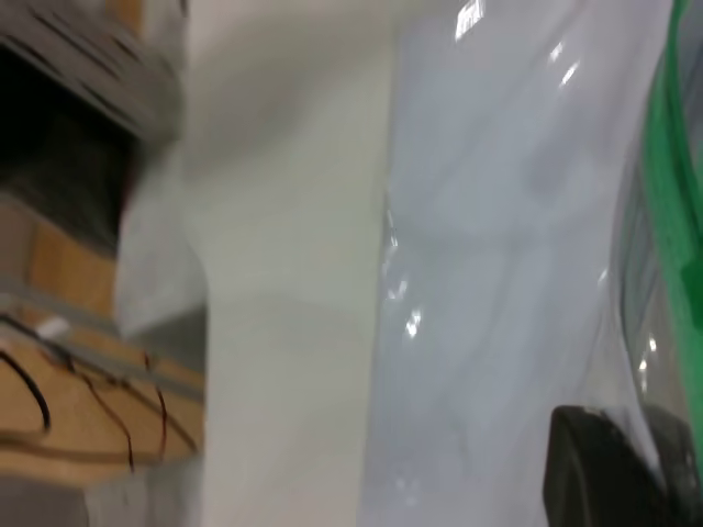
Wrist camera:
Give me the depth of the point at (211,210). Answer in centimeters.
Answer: It's 45.0 centimeters away.
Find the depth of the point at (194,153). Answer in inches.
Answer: I'd say 19.3 inches.
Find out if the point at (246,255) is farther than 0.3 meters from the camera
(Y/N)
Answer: Y
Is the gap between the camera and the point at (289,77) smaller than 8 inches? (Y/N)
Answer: N
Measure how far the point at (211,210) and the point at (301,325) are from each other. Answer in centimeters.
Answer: That's roughly 13.3 centimeters.
